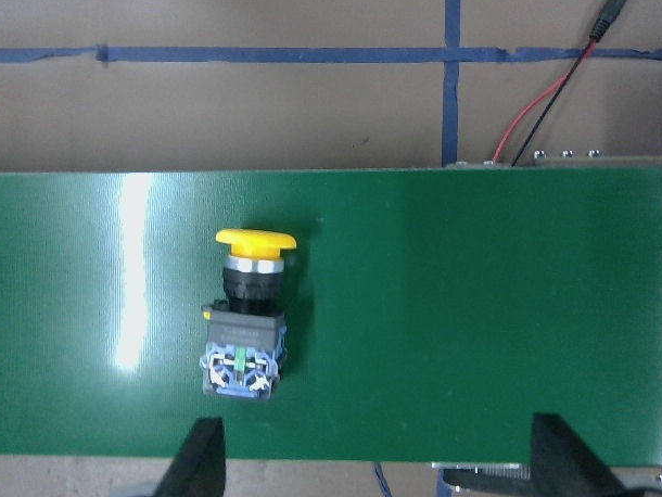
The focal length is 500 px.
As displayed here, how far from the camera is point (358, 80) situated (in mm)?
334

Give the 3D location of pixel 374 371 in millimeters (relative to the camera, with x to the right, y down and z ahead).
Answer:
(23, 64, 262)

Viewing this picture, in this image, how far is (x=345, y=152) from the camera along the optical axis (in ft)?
1.095

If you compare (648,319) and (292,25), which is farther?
(292,25)

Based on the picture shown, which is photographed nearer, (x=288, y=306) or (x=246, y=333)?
(x=246, y=333)

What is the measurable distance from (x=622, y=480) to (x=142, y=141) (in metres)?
0.343

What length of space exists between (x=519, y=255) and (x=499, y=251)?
0.010 m

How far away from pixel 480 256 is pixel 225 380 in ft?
0.466

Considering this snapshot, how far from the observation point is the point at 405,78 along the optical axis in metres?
0.332

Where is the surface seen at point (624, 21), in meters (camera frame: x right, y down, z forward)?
(0.191, -0.148, 0.324)

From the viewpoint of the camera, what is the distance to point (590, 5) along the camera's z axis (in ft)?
1.066

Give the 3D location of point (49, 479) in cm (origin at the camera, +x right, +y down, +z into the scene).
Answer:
(-19.1, 15.6, 34.3)

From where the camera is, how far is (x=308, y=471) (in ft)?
1.093

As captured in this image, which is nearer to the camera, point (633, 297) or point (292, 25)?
point (633, 297)

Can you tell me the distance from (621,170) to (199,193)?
8.54 inches

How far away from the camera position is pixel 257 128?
33.7cm

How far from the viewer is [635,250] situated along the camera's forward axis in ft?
0.842

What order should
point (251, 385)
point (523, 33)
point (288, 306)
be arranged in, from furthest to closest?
point (523, 33) → point (288, 306) → point (251, 385)

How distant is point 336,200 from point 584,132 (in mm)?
180

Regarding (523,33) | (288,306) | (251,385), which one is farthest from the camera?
(523,33)

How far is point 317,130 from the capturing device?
0.335m

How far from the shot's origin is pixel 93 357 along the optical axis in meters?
0.270

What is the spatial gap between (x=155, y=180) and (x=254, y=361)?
0.358 feet
